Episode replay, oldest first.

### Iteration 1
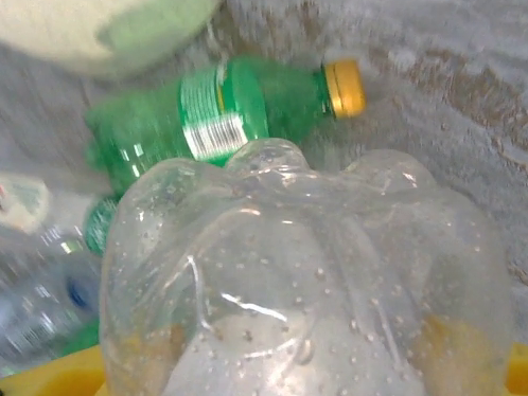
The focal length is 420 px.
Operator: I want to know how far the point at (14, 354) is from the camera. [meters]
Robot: The camera is 0.258 meters from the point at (14, 354).
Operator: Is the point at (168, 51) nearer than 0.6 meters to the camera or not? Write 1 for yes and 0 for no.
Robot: 1
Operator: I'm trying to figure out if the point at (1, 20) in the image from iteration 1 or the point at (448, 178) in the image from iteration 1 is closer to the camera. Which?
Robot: Looks like the point at (448, 178) in the image from iteration 1.

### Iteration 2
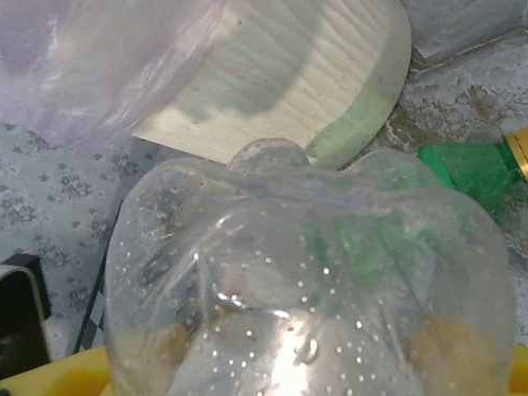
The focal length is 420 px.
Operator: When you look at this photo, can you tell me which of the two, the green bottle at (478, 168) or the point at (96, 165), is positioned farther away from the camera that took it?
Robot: That would be the point at (96, 165).
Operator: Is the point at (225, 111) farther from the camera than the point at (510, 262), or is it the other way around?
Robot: The point at (225, 111) lies farther out.
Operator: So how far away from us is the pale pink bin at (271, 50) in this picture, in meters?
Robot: It's about 0.262 meters away.

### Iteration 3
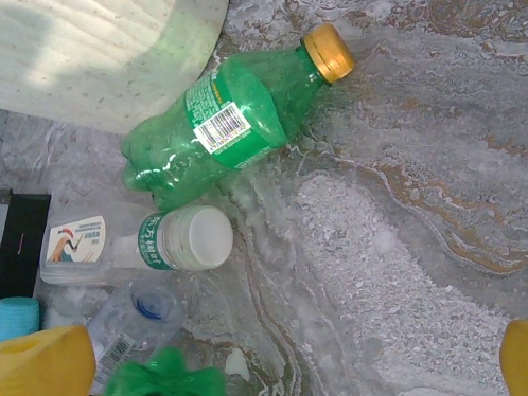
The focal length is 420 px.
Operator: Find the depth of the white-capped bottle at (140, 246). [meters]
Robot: Approximately 0.273 meters.
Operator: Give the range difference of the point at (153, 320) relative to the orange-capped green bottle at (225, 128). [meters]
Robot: The point at (153, 320) is 0.043 meters farther back.
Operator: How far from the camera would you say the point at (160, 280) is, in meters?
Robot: Estimated at 0.303 meters.

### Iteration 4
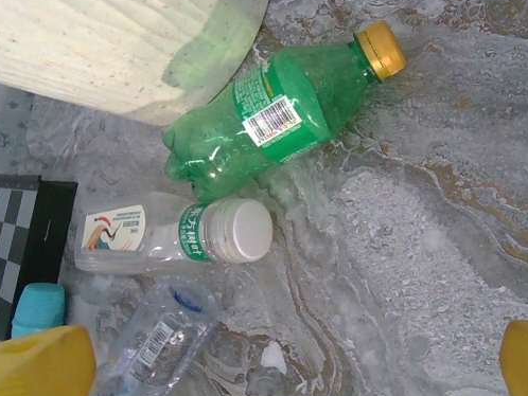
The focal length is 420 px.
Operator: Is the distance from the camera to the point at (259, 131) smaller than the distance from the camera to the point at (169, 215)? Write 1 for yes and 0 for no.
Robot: 1
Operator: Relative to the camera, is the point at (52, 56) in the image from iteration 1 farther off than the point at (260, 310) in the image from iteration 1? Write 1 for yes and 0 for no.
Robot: 1
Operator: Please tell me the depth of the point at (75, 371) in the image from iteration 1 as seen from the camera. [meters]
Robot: Its depth is about 0.074 meters.
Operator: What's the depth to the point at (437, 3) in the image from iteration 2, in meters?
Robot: Its depth is about 0.341 meters.
